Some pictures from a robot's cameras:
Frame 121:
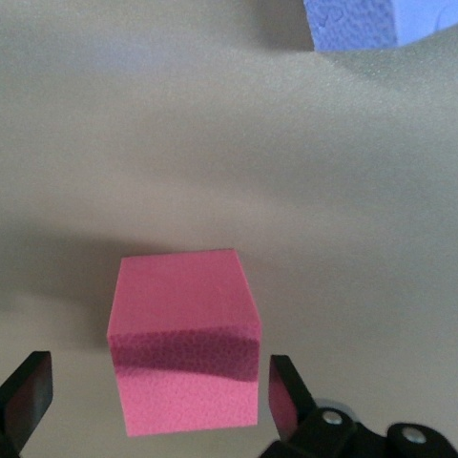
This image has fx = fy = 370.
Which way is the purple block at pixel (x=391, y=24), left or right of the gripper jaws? Right, no doubt.
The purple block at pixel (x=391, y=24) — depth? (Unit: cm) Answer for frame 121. Approximately 10.4 cm.
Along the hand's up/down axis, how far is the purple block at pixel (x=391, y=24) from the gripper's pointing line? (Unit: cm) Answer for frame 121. Target offset 12.6 cm up.
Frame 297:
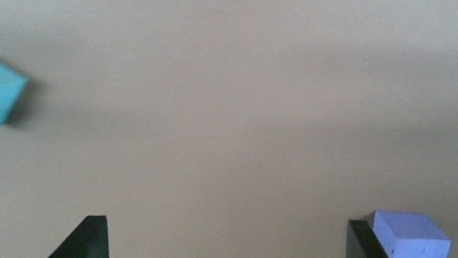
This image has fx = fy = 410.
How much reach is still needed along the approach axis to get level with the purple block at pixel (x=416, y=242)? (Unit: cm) 24.9 cm in the pointing direction.
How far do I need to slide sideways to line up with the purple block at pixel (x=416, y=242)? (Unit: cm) My estimate is 18.0 cm to the right.
